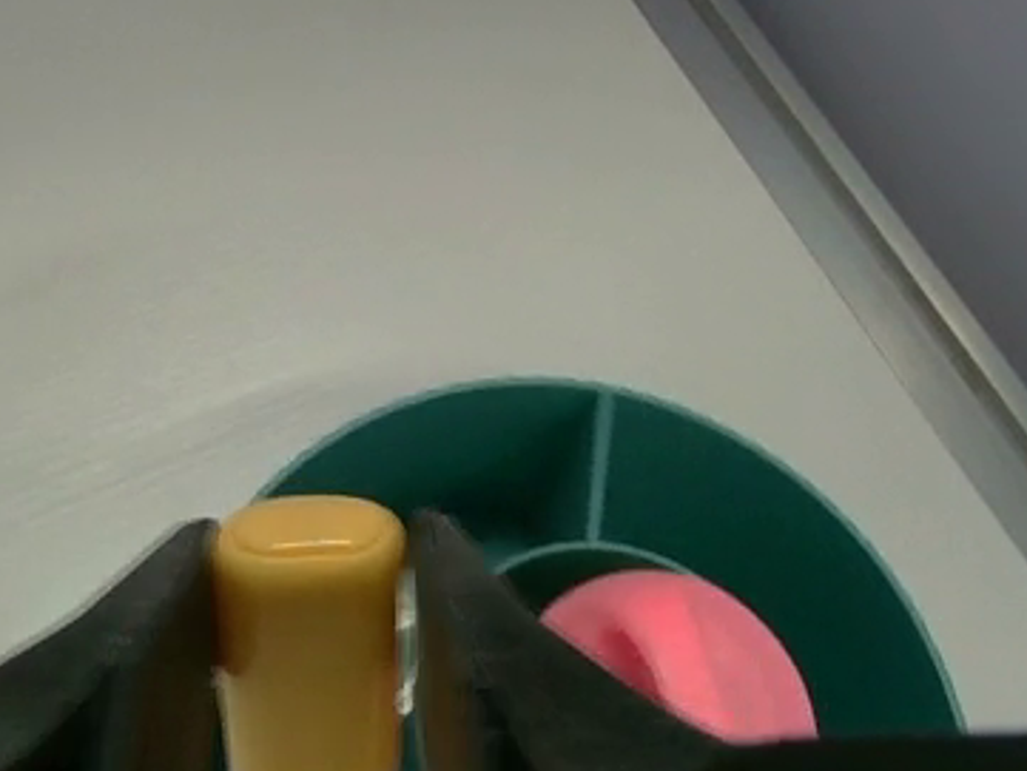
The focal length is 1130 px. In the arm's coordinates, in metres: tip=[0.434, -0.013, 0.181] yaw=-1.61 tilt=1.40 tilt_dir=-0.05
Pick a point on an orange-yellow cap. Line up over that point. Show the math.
Orange-yellow cap: at (305, 564)
Spot straight below the gripper: (313, 546)
Error right in the image: about -0.001 m
Error up in the image: about -0.007 m
Image right, in the arm's axes = (cos(yaw), sin(yaw)) = (cos(-1.61), sin(-1.61)) = (-0.039, -0.999)
Image up, in the arm's axes = (-sin(yaw), cos(yaw)) = (0.999, -0.039)
Move = error right * image right + error up * image up = -0.001 * (-0.039, -0.999) + (-0.007) * (0.999, -0.039) = (-0.007, 0.001) m
Target = tip + move = (0.434, -0.013) + (-0.007, 0.001) = (0.427, -0.012) m
Distance to move = sqrt((-0.007)^2 + 0.001^2) = 0.007 m
Already lined up (within 0.02 m)? 0.007 < 0.02, so yes
